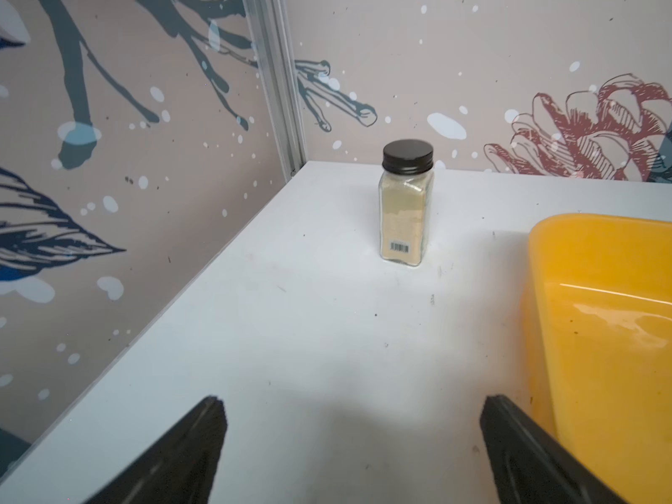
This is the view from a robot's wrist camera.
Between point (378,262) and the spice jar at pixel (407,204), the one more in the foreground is the spice jar at pixel (407,204).
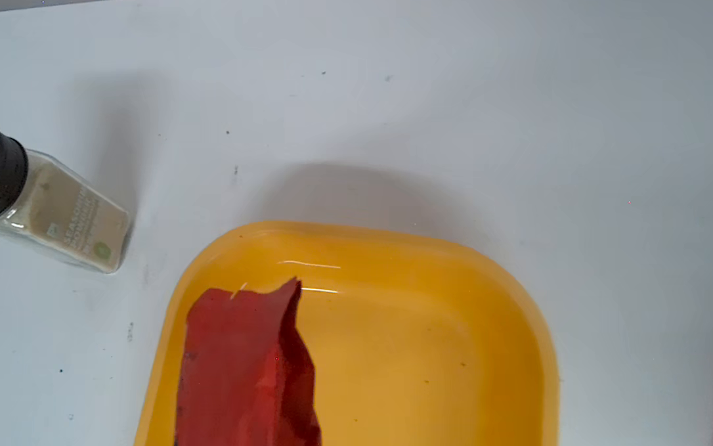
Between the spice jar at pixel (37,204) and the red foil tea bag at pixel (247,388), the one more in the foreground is the red foil tea bag.
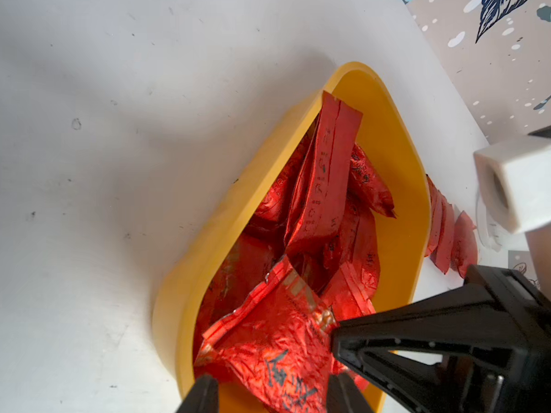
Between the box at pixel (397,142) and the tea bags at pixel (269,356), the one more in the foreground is the tea bags.
